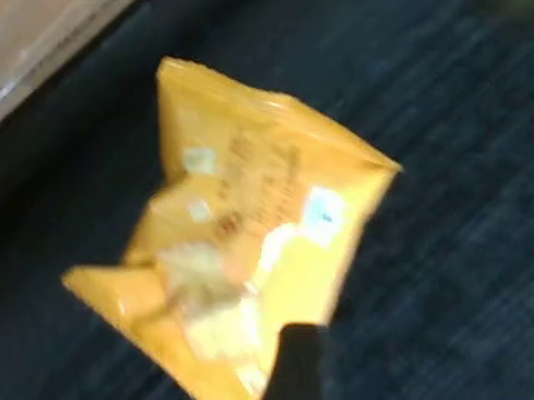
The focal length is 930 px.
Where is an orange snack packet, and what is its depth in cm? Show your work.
Pixel: (240, 250)
Edges: (163, 369), (288, 98)
Size in pixels = √((288 − 163)² + (369 − 98)²) = 298 px
Physical size ≈ 8.3 cm
Depth = focal length × physical size / size in pixels = 930 × 8.3 / 298 = 25.9 cm
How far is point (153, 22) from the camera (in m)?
0.29
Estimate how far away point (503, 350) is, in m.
0.26
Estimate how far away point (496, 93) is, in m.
0.28
